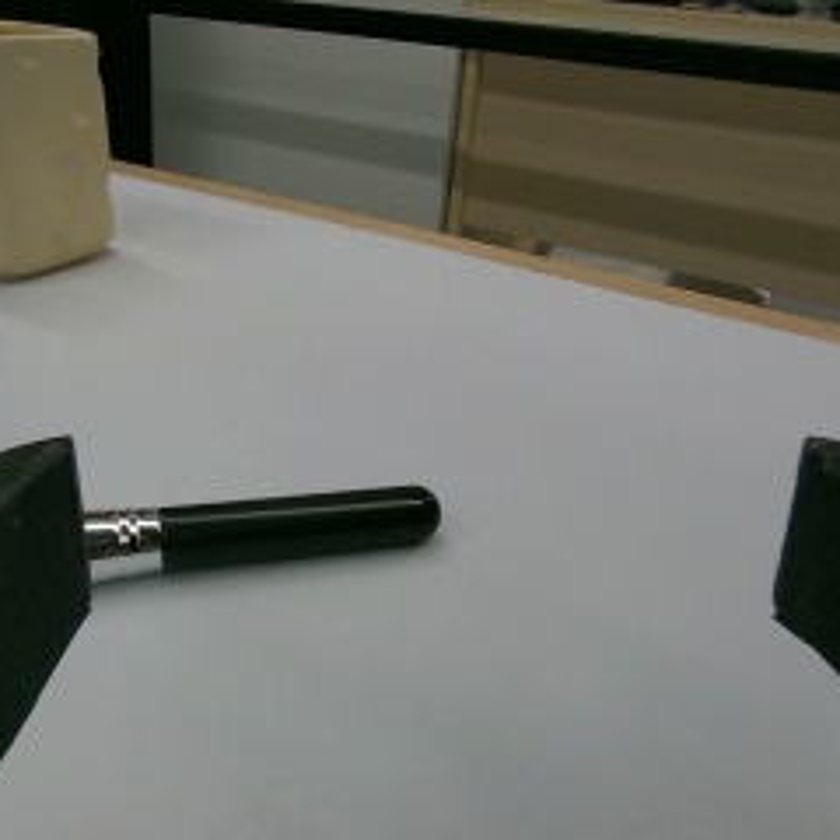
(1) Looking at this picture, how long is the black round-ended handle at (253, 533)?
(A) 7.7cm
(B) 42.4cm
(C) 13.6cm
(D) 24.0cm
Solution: A
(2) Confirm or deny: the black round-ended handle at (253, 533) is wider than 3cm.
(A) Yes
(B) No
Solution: B
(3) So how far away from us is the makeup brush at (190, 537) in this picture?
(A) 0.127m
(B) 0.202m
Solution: B
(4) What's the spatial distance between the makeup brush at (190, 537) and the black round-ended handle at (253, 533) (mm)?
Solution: 17mm.
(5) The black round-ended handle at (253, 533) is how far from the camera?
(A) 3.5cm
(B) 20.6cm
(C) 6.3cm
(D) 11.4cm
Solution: B
